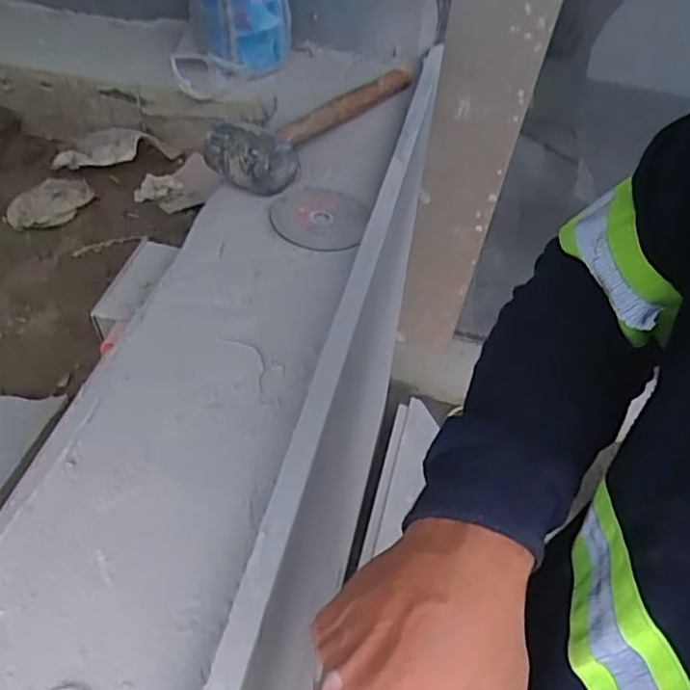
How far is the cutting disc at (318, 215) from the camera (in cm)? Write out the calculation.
Edges: (269, 209), (365, 230)
Actual size parallel to the image plane ≈ 10.1 cm
Size in pixels = √((365 - 269)² + (230 - 209)²) = 98 px
Focal length ≈ 620 px
Distance = focal length × actual size / size in pixels = 620 × 10.1 / 98 = 63.9 cm
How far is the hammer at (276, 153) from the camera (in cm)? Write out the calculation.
Edges: (202, 150), (411, 83)
Actual size parallel to the image plane ≈ 26.3 cm
Size in pixels = √((411 - 202)² + (150 - 83)²) = 219 px
Distance = focal length × actual size / size in pixels = 620 × 26.3 / 219 = 74.5 cm
